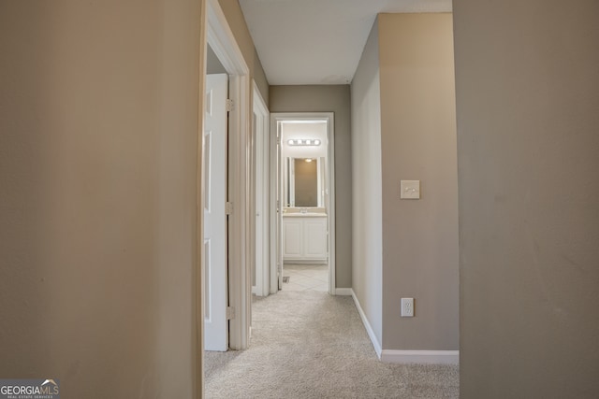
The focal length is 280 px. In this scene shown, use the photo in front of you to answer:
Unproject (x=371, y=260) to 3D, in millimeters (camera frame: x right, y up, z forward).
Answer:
(584, -496, 2275)

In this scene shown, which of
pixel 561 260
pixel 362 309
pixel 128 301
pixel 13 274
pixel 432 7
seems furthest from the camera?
pixel 362 309

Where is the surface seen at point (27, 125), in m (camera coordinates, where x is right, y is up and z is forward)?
(-0.47, 0.13, 0.48)

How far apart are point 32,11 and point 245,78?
1642 millimetres

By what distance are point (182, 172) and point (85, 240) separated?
1.60 ft

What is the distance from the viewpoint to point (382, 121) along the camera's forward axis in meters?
1.90

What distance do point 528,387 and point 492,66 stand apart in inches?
32.9

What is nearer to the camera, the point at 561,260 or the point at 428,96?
the point at 561,260

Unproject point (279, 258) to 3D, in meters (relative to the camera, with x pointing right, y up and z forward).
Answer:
(-0.25, -0.72, 3.41)

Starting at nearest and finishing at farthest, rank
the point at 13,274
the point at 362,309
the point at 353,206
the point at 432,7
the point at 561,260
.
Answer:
1. the point at 13,274
2. the point at 561,260
3. the point at 432,7
4. the point at 362,309
5. the point at 353,206

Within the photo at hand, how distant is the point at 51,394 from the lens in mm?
536

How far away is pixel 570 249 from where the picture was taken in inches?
22.3

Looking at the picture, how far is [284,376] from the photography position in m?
1.71

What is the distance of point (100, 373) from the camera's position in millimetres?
650

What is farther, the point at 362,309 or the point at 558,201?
the point at 362,309

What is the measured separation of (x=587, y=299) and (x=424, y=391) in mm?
1374

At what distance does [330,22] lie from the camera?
6.95 feet

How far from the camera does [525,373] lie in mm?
675

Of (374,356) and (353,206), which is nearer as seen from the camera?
(374,356)

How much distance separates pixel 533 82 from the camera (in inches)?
25.6

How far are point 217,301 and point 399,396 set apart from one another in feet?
4.10

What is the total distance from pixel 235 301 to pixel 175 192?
4.04ft

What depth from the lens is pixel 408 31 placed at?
6.31 feet
